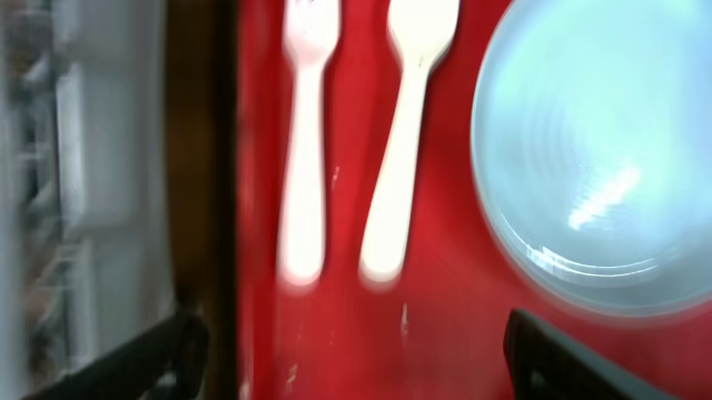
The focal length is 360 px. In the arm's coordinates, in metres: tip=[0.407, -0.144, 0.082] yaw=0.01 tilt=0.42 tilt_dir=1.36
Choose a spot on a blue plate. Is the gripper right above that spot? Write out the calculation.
Blue plate: at (602, 145)
Going straight down, the gripper lands at: (338, 257)
Error right in the picture ≈ 0.140 m
Error up in the picture ≈ 0.060 m
Picture right, in the arm's axes = (cos(yaw), sin(yaw)) = (cos(0.01), sin(0.01)) = (1.000, 0.010)
Picture up, in the arm's axes = (-sin(yaw), cos(yaw)) = (-0.010, 1.000)
Move = error right × picture right + error up × picture up = 0.140 × (1.000, 0.010) + 0.060 × (-0.010, 1.000) = (0.139, 0.061) m
Goal = tip + move = (0.407, -0.144) + (0.139, 0.061) = (0.546, -0.083) m
Length of the move = √(0.139² + 0.061²) = 0.152 m
Lined up (within 0.02 m)? 0.152 ≥ 0.02, so no
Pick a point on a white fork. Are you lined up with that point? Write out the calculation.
White fork: at (303, 167)
Going straight down, the gripper lands at: (338, 257)
Error right in the picture ≈ -0.018 m
Error up in the picture ≈ 0.045 m
Picture right, in the arm's axes = (cos(yaw), sin(yaw)) = (cos(0.01), sin(0.01)) = (1.000, 0.010)
Picture up, in the arm's axes = (-sin(yaw), cos(yaw)) = (-0.010, 1.000)
Move = error right × picture right + error up × picture up = -0.018 × (1.000, 0.010) + 0.045 × (-0.010, 1.000) = (-0.018, 0.045) m
Goal = tip + move = (0.407, -0.144) + (-0.018, 0.045) = (0.389, -0.099) m
Length of the move = √((-0.018)² + 0.045²) = 0.048 m
Lined up (within 0.02 m)? 0.048 ≥ 0.02, so no
